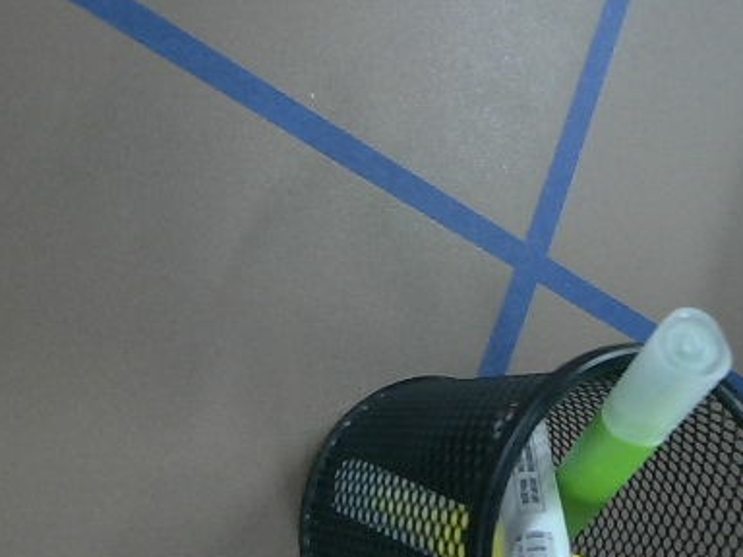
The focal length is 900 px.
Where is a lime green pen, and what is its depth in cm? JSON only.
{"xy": [680, 364], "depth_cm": 18.5}
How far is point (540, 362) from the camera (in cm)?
30.0
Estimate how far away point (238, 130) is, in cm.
25.6
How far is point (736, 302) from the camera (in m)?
0.355
